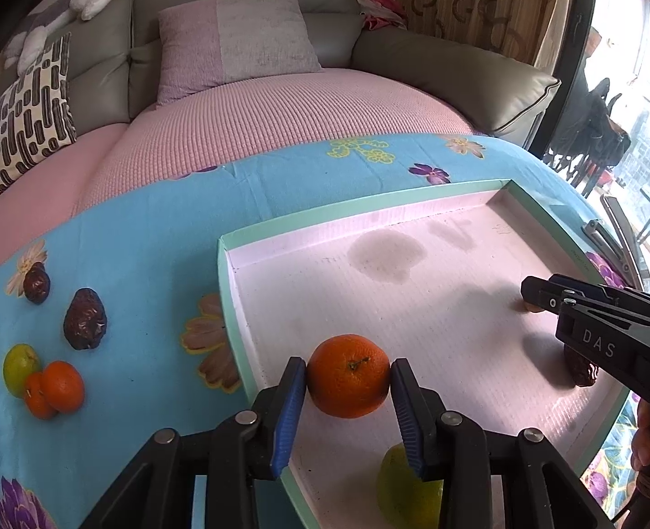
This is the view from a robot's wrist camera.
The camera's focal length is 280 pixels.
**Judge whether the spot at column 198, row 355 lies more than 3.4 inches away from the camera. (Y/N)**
Y

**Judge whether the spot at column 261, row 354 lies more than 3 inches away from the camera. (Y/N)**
Y

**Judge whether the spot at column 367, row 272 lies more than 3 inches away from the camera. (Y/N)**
Y

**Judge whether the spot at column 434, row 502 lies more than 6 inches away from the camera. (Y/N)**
N

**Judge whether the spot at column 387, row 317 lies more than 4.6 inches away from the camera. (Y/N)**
Y

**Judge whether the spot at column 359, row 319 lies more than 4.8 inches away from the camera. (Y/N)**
Y

